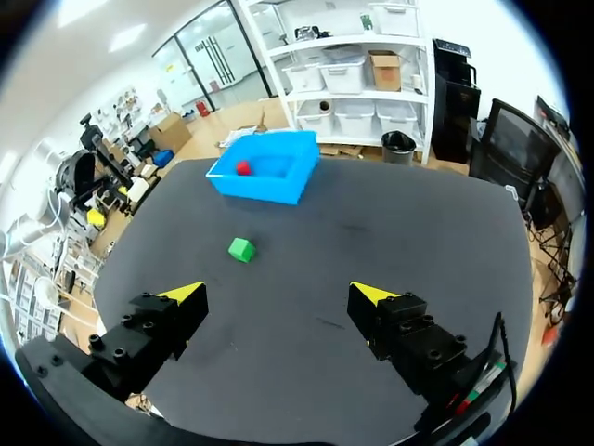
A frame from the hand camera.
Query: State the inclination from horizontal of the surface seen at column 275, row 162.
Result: 3°
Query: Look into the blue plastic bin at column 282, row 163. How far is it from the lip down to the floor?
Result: 6.9cm
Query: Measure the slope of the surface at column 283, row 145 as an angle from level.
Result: 85°
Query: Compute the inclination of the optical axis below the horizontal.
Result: 52°
